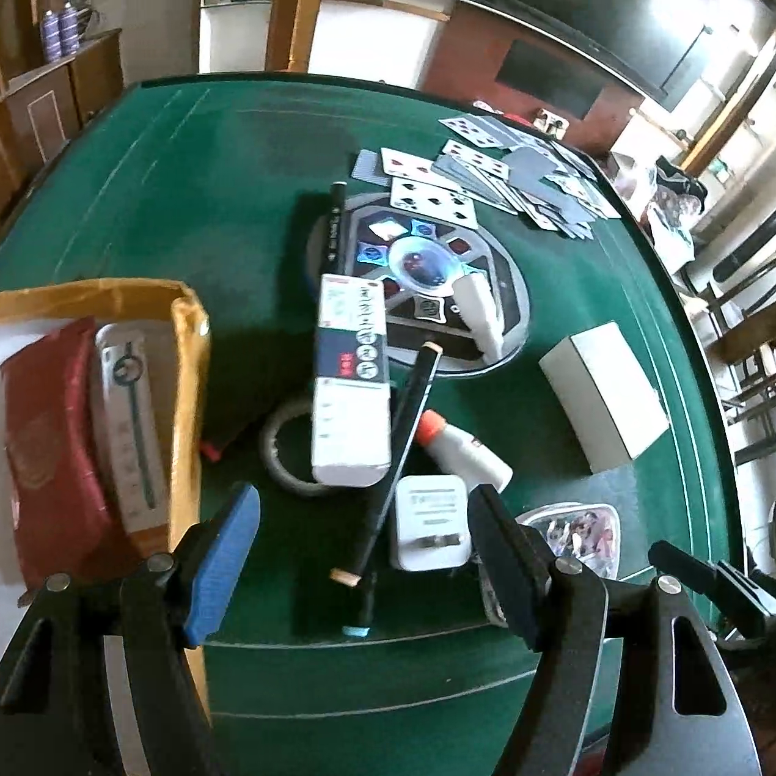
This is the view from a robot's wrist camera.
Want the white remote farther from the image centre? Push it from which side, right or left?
Right
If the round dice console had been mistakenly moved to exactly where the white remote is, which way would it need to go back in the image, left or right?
Right
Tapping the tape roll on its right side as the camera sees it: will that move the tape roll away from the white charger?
Yes
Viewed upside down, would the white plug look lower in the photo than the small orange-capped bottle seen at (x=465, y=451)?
Yes
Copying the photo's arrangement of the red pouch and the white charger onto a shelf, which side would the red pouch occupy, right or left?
Left
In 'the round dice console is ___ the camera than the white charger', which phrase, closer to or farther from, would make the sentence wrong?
Closer to
